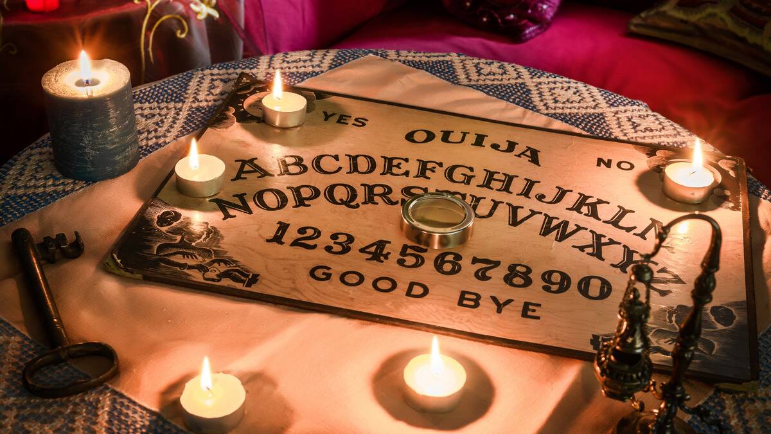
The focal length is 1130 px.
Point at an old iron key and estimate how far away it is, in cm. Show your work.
Pixel: (54, 319)
Edge pixels: (26, 229), (74, 393)
Span in pixels = √((74 − 26)² + (393 − 229)²) = 171 px
Actual span ≈ 11.0 cm
Depth = focal length × actual span ÷ span in pixels = 1130 × 11.0 ÷ 171 = 72.7 cm
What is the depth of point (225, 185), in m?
0.865
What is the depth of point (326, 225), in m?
0.833
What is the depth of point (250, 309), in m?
0.764
